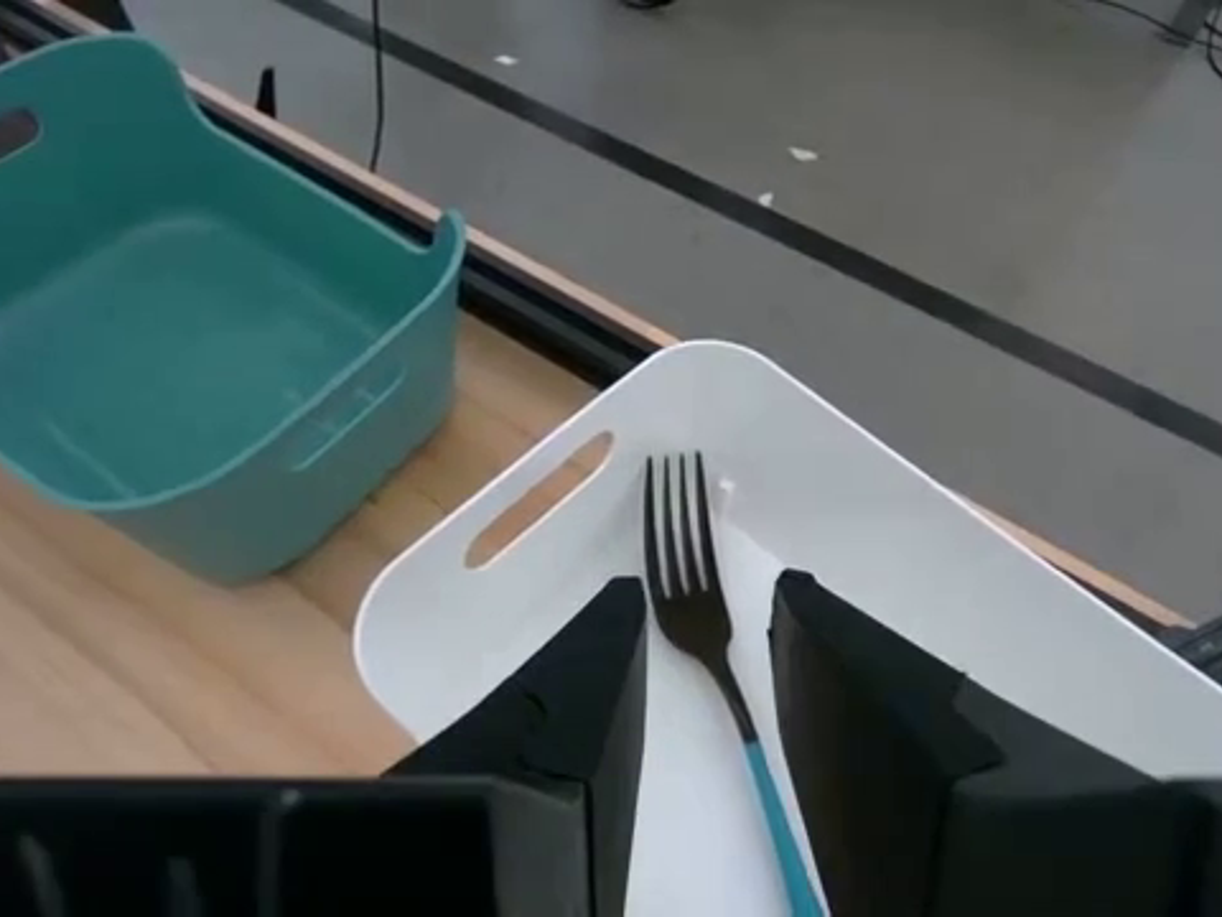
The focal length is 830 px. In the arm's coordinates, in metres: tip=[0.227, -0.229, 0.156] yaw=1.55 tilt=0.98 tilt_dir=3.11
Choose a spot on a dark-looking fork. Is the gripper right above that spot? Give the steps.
Dark-looking fork: pixel (686, 594)
Spot straight below the gripper: (664, 846)
Gap right in the picture ≈ 0.007 m
Gap up in the picture ≈ 0.075 m
Picture right, in the arm's axes = (cos(yaw), sin(yaw)) = (cos(1.55), sin(1.55)) = (0.021, 1.000)
Picture up, in the arm's axes = (-sin(yaw), cos(yaw)) = (-1.000, 0.021)
Move = gap right * picture right + gap up * picture up = 0.007 * (0.021, 1.000) + 0.075 * (-1.000, 0.021) = (-0.075, 0.009) m
Goal = tip + move = (0.227, -0.229) + (-0.075, 0.009) = (0.152, -0.220) m
Distance to move = sqrt((-0.075)^2 + 0.009^2) = 0.076 m
Lined up (within 0.02 m)? 0.076 >= 0.02, so no
